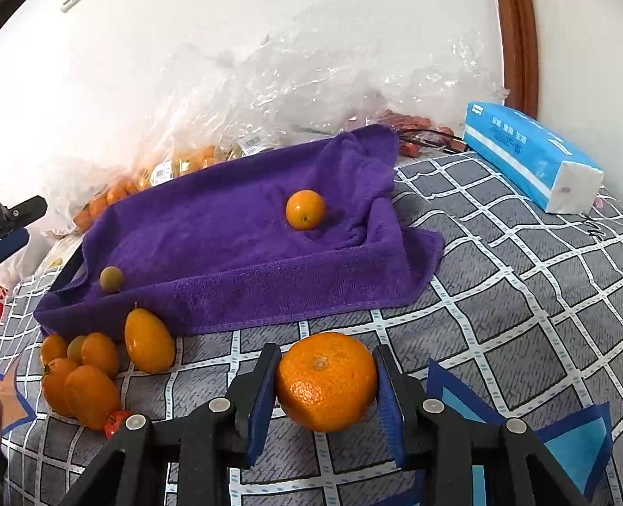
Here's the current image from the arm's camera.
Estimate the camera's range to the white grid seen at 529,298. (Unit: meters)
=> 0.121m.
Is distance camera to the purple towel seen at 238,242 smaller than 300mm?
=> Yes.
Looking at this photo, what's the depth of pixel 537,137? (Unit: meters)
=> 0.181m.
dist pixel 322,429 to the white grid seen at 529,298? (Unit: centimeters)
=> 12.7cm.
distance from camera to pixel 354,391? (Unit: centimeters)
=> 8.6cm.
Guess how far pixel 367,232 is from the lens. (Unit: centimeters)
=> 19.2cm.
